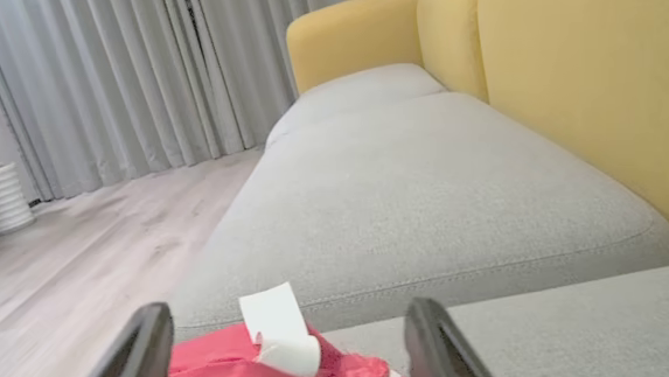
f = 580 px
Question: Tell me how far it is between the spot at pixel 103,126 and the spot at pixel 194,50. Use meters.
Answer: Approximately 0.78 m

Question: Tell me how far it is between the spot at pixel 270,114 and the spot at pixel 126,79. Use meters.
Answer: Approximately 0.93 m

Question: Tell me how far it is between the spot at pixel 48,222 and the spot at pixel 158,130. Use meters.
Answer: Approximately 0.95 m

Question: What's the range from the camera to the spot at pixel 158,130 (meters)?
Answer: Approximately 3.72 m

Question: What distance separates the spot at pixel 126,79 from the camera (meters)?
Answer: Approximately 3.66 m

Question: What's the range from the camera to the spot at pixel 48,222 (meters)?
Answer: Approximately 3.12 m

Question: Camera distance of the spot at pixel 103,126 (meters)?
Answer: Approximately 3.73 m

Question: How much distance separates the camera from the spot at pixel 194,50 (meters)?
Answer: Approximately 3.62 m

